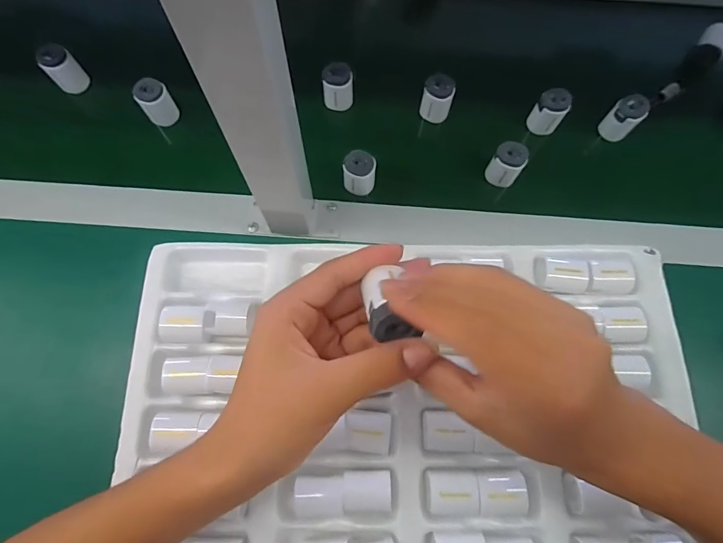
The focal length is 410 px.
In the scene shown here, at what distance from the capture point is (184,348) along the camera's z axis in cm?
34.8

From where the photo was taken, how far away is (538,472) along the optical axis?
320 mm

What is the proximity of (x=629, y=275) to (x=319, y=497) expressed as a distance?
1.023 feet

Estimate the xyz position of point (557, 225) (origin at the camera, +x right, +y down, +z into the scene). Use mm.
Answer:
(242, -56, 510)

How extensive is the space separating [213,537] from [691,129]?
622mm

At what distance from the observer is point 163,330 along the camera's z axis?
1.110ft

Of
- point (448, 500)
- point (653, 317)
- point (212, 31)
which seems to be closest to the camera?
point (212, 31)

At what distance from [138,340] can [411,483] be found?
0.249 metres

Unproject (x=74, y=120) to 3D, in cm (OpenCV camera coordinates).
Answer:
(-46.2, -24.3, 66.5)

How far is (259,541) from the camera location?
305mm

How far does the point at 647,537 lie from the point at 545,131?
0.369m

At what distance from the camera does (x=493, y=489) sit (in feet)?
1.003

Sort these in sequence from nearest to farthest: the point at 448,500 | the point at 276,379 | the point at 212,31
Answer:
the point at 212,31 < the point at 276,379 < the point at 448,500

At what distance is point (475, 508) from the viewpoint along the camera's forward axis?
0.992 feet

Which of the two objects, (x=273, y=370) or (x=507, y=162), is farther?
(x=507, y=162)

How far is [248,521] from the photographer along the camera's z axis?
1.017ft

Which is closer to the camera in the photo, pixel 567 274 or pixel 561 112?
pixel 567 274

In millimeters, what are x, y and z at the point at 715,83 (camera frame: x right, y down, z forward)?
(389, -206, 454)

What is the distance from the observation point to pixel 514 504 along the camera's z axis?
30.5 cm

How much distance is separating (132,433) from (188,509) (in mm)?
123

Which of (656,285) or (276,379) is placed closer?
(276,379)

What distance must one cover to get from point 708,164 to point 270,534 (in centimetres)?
57.7

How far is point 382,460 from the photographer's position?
0.321 metres
